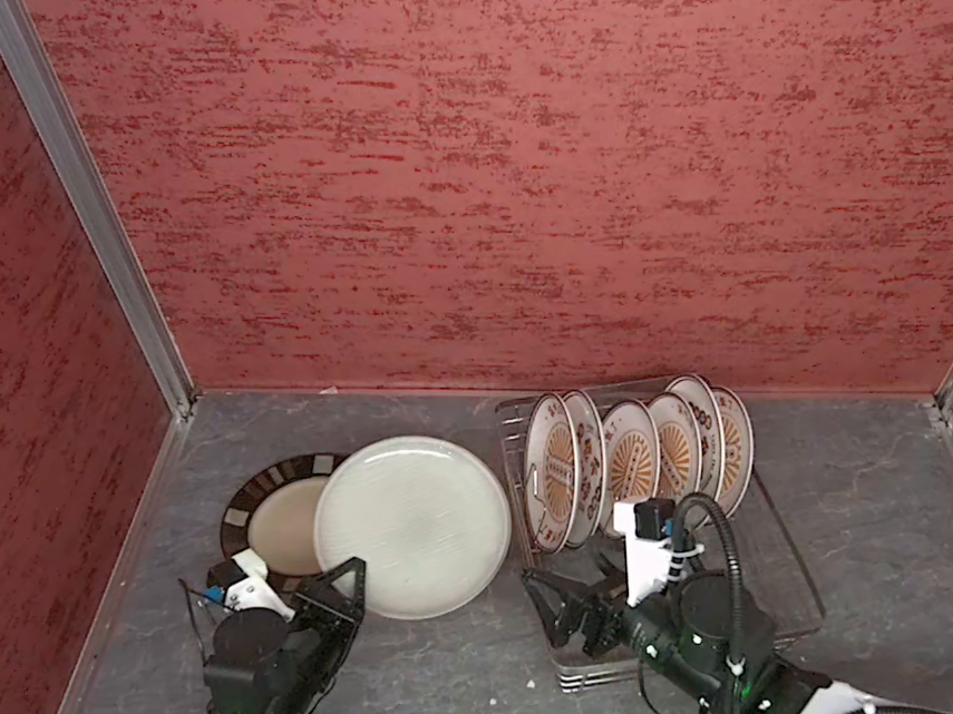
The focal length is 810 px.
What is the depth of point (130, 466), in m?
1.145
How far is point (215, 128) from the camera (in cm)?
95.4
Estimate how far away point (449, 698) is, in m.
0.928
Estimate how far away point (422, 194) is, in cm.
101.1
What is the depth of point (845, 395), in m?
1.273
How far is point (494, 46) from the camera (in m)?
0.870
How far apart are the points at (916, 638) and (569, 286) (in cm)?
64.1
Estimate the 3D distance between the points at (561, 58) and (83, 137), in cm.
57.7
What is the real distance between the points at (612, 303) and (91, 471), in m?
0.727
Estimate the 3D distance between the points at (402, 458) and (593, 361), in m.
0.458
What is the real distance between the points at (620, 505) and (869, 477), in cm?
61.6
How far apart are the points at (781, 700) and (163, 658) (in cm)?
71.4
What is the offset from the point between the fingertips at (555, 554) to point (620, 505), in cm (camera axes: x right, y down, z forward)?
5.4, -5.1, -8.4
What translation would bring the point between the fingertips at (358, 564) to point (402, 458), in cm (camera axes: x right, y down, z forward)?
3.9, -11.1, 4.8
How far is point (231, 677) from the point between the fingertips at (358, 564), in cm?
23.9
